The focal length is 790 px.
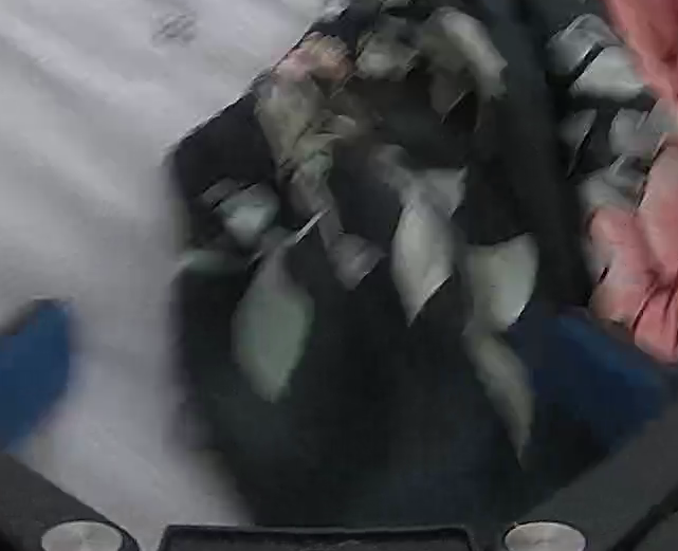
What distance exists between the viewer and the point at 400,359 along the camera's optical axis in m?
0.162

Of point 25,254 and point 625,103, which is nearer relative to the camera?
point 25,254

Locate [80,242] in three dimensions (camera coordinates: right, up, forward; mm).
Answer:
(-54, 6, 160)

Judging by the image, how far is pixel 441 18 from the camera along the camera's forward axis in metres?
0.218

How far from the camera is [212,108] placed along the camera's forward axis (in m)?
0.193

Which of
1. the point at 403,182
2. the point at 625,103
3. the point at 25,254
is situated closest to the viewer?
the point at 25,254

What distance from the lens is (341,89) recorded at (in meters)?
0.197

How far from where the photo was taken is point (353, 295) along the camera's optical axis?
16.6 cm

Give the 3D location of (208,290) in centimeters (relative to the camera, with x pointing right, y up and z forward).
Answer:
(-2.6, -0.3, 15.8)

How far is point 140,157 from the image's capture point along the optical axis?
17.7 cm

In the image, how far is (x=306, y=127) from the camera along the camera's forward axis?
18.2cm

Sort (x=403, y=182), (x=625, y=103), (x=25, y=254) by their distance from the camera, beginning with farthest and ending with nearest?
1. (x=625, y=103)
2. (x=403, y=182)
3. (x=25, y=254)

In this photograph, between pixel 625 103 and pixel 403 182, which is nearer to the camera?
pixel 403 182

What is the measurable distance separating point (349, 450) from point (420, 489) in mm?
16

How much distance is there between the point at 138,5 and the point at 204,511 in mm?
136

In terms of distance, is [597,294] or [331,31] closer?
[597,294]

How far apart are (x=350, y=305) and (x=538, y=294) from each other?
4.8 centimetres

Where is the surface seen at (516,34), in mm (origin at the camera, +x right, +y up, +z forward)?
(52, 69, 218)

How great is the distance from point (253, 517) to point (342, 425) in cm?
2.5

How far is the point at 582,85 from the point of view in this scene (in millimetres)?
213

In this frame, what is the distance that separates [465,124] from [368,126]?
0.095 ft

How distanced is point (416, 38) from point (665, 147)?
7.8 centimetres

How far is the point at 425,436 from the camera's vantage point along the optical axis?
0.155m
